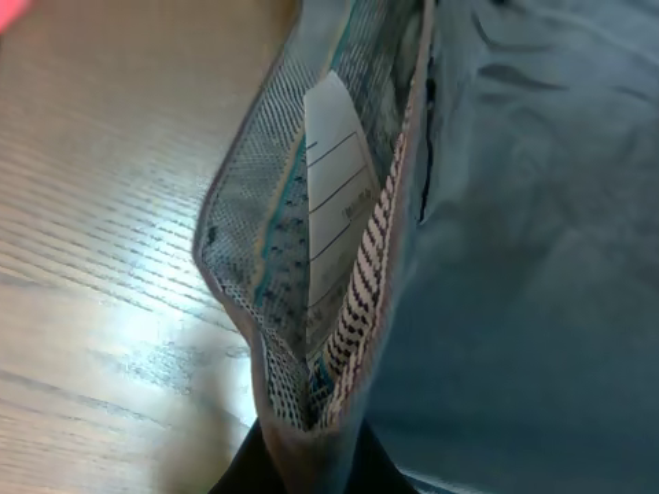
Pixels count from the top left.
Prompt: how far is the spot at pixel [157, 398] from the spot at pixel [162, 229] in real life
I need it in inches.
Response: 4.3 in

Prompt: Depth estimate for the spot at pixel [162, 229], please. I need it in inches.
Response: 9.2 in

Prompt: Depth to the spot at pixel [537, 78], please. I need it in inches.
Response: 9.1 in

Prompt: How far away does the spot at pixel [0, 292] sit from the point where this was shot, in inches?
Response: 9.2 in

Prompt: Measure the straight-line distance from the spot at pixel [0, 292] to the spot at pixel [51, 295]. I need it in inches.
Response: 1.0 in

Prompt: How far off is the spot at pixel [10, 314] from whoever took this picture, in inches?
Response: 9.4 in

